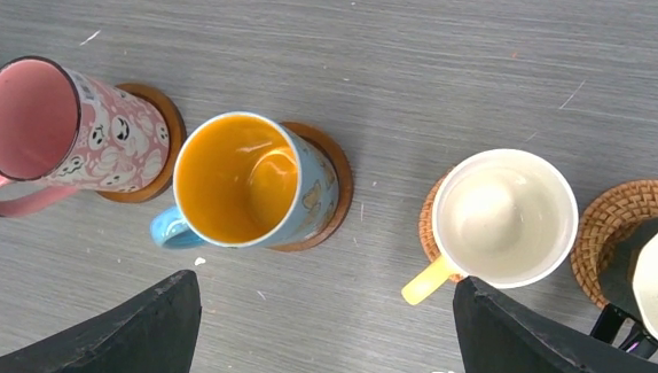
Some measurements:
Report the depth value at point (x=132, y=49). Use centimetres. 47.5 centimetres.
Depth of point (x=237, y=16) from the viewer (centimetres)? 45.2 centimetres.
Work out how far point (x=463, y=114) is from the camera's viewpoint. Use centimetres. 40.0 centimetres.
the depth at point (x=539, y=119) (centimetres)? 38.7 centimetres.
